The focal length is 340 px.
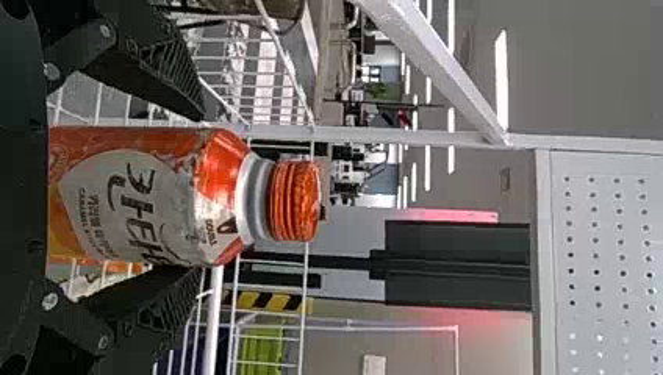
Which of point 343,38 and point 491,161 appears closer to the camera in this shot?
point 491,161

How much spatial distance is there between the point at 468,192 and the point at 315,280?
12.613 ft

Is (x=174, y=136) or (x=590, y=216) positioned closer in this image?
(x=174, y=136)

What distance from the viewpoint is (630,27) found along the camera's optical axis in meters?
2.268

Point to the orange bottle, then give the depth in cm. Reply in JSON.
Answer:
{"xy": [141, 194], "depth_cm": 13.4}

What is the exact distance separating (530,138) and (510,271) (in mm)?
1083

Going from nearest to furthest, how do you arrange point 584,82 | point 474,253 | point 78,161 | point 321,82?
point 78,161, point 474,253, point 584,82, point 321,82

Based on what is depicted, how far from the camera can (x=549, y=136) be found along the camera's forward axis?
36.3 centimetres

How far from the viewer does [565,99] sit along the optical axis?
112.57 inches

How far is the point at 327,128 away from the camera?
382 mm

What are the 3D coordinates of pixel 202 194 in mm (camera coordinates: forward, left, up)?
(134, 51, -3)

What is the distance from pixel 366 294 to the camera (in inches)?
73.36

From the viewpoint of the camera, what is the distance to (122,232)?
13.8 centimetres

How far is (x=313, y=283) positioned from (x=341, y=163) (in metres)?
6.665

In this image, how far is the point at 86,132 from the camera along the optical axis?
149mm

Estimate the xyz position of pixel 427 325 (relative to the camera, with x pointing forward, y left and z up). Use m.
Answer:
(1.891, -0.538, -0.785)

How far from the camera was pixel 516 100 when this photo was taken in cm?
365.0

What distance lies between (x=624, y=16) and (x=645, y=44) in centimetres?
32.6
